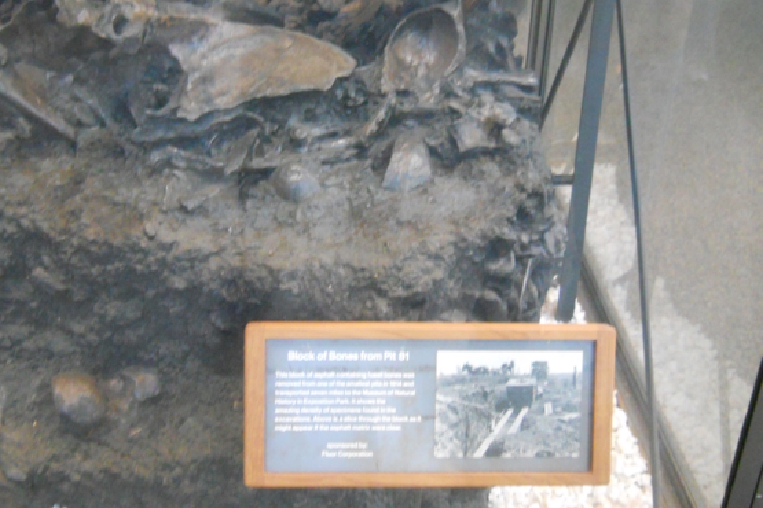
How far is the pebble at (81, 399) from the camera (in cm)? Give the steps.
Edge pixels: (78, 372), (78, 425)
True span ≈ 9.5 cm
Apparent span = 425 - 372 = 53 px
Focal length ≈ 940 px
Distance = focal length · true span / apparent span = 940 · 9.5 / 53 = 168.5 cm
